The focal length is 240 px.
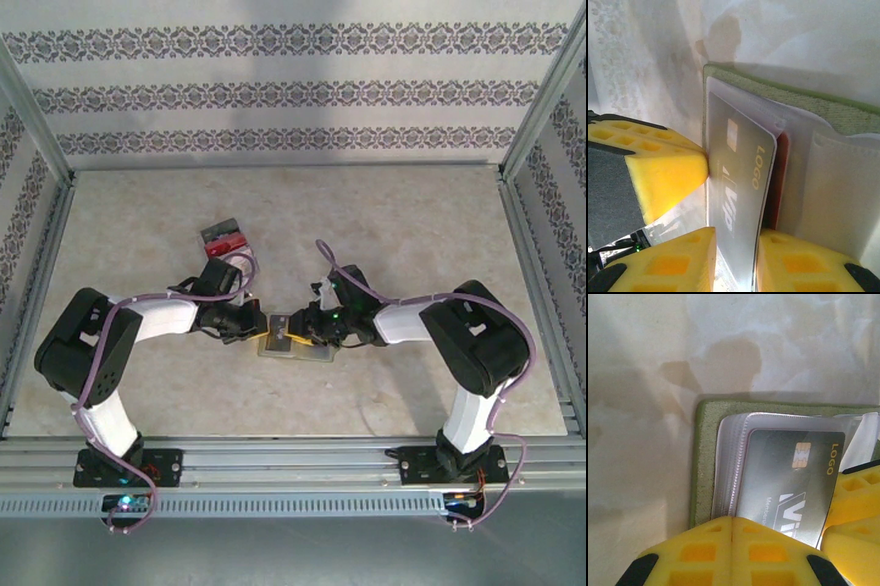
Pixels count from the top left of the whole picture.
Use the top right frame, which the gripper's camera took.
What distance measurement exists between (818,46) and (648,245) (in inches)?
16.82

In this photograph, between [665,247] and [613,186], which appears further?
[613,186]

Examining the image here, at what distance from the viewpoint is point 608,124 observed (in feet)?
0.425

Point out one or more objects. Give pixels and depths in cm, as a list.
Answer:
- green cover (844, 110): 6.5 cm
- red card (781, 175): 8.8 cm

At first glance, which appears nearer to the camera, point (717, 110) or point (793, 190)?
point (793, 190)

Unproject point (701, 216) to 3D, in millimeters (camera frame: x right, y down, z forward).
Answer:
(-24, 52, 175)

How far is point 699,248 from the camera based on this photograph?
7.2 cm

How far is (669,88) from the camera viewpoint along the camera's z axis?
0.558 ft

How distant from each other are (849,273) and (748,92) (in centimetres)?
6.8

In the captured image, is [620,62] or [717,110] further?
[620,62]

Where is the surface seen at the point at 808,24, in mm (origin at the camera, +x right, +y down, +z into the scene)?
(22, -36, 70)

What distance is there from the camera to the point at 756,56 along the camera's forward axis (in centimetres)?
9.1

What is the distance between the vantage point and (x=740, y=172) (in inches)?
3.84

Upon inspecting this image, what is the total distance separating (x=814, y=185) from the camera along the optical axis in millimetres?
78

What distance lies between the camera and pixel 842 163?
0.068 m

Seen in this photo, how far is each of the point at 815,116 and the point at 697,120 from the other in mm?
85

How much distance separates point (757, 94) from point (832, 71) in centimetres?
3.1

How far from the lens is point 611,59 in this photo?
0.321 m
